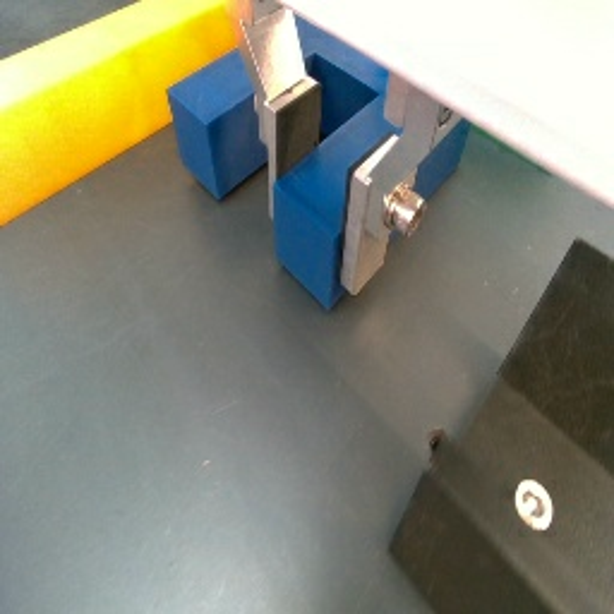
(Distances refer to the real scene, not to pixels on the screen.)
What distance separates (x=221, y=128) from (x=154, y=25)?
0.213 ft

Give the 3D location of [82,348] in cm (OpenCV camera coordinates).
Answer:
(-8.4, 1.1, 14.3)

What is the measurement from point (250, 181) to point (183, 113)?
0.040 m

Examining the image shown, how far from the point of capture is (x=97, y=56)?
0.591 ft

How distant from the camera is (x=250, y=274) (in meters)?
0.159

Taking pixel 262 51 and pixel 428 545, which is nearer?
pixel 428 545

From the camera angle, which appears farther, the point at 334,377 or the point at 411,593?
the point at 334,377

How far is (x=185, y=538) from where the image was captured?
110 mm

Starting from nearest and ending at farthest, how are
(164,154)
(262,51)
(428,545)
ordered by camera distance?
(428,545) → (262,51) → (164,154)

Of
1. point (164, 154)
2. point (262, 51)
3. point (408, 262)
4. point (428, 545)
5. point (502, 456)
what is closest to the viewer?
point (428, 545)

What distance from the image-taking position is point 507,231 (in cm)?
16.7

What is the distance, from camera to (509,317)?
14.5 cm

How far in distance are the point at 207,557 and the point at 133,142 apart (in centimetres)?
17.2

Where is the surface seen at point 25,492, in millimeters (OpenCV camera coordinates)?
(-87, 44, 118)

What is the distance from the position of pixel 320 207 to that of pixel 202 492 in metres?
0.085

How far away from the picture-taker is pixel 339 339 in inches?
5.60

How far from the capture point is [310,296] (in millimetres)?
152

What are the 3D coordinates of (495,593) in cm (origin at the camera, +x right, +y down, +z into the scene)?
(3.7, 4.0, 7.0)

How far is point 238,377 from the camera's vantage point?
0.135m

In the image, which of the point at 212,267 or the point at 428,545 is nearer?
the point at 428,545

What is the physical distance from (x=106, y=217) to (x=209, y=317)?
0.075 meters

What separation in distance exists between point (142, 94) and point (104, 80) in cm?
2.0

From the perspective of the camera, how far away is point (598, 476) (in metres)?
0.108
